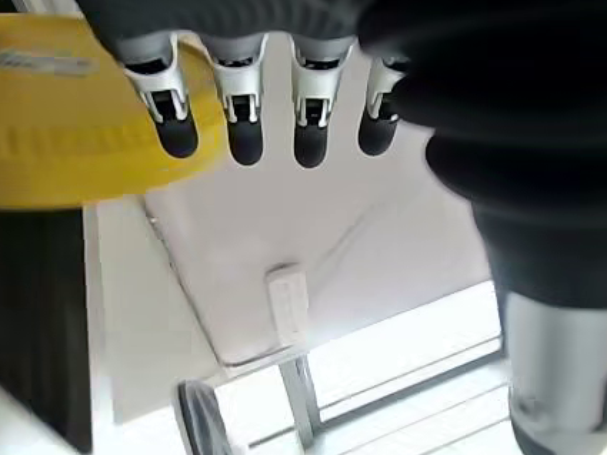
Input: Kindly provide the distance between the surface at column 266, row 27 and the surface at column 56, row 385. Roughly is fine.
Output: About 193 millimeters
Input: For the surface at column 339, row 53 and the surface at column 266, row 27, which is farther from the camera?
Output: The surface at column 339, row 53
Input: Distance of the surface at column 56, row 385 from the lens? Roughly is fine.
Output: About 202 millimeters
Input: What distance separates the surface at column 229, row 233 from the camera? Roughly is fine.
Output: About 755 millimeters
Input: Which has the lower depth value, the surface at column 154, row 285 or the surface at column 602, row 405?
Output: The surface at column 602, row 405
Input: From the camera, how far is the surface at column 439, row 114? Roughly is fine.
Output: About 63 millimeters
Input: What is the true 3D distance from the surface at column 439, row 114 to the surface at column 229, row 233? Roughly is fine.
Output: About 708 millimeters
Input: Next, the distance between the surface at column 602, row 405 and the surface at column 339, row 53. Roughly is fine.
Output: About 103 millimeters
